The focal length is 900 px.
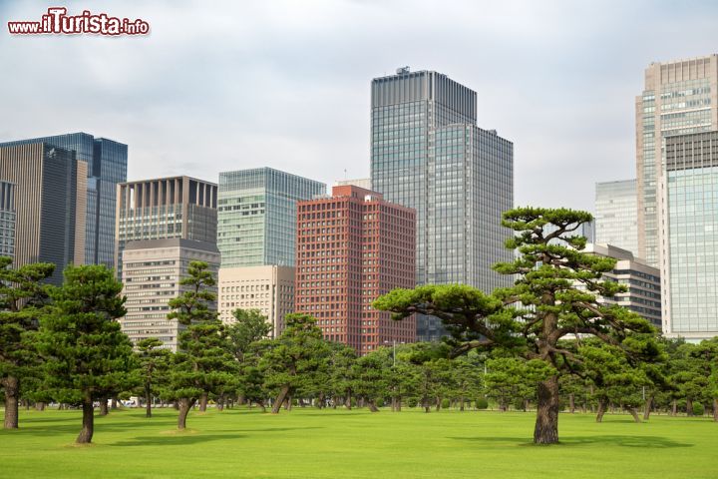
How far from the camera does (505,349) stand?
56.7 meters

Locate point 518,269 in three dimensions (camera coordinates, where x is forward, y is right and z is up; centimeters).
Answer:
(5834, 1026, -196)

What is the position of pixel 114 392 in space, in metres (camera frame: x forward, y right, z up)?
(56.41, -15.27, -9.55)

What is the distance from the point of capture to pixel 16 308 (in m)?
75.4

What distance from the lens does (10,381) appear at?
74750mm

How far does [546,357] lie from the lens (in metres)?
57.1

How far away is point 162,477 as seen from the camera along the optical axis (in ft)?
119

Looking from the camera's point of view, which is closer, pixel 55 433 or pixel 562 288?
pixel 562 288

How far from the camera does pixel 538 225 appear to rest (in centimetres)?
5662

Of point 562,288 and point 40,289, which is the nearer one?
point 562,288

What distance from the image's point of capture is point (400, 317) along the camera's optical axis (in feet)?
188

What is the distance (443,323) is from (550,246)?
8771 millimetres

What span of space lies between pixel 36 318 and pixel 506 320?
1628 inches

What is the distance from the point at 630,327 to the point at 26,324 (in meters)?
47.5

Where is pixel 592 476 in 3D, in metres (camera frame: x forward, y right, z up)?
(37.94, 9.81, -9.94)

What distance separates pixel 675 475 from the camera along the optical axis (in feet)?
127

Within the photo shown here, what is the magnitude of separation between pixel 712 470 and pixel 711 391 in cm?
3637

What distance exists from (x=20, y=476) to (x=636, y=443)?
1564 inches

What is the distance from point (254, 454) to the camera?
4847 cm

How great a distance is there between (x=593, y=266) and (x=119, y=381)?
98.2 ft

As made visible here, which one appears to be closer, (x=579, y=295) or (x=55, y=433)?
(x=579, y=295)
